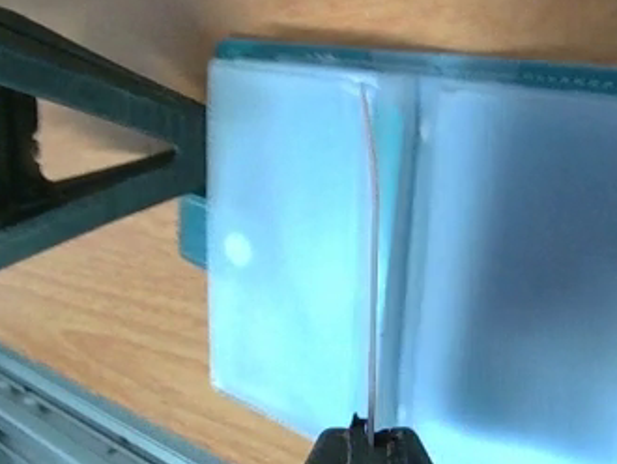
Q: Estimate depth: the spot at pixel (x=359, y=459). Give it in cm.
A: 8.3 cm, roughly.
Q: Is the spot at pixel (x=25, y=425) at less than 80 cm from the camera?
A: Yes.
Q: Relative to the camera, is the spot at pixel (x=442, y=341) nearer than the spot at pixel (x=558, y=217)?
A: No.
